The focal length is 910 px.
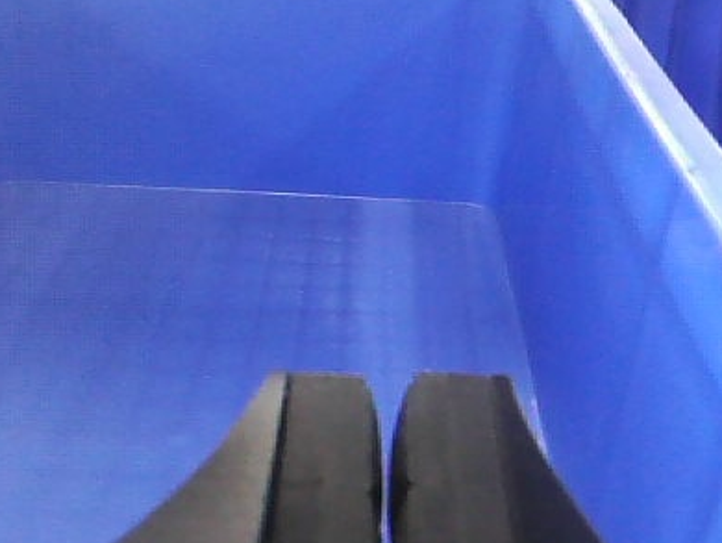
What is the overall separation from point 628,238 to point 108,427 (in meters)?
0.21

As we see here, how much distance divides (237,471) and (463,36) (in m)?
0.42

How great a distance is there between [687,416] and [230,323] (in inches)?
9.65

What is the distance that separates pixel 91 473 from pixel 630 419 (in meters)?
0.20

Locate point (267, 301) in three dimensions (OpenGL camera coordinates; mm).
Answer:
(-45, -14, -442)

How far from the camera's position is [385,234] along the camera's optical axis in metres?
0.50

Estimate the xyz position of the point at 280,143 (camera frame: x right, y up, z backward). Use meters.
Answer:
(-0.045, 0.072, -0.513)

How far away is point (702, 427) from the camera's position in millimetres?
217

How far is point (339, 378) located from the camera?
0.399 feet

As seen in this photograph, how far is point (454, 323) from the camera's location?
43.3 centimetres

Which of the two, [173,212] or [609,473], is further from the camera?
[173,212]

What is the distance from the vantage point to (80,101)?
1.643 feet

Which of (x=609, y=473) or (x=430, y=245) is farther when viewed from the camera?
(x=430, y=245)

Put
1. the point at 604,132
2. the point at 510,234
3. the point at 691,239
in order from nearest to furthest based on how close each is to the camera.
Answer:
the point at 691,239, the point at 604,132, the point at 510,234

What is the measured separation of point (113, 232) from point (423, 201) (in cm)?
17.3

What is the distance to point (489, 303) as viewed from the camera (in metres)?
0.45

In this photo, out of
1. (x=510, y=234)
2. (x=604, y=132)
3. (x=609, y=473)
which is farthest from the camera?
(x=510, y=234)

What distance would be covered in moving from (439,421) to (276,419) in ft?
0.06

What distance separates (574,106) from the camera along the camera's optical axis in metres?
0.35

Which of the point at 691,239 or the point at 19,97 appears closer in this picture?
the point at 691,239

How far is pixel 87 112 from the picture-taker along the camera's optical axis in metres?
0.50

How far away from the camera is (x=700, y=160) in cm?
24.4

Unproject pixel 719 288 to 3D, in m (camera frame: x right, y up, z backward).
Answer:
(0.082, -0.004, -0.211)
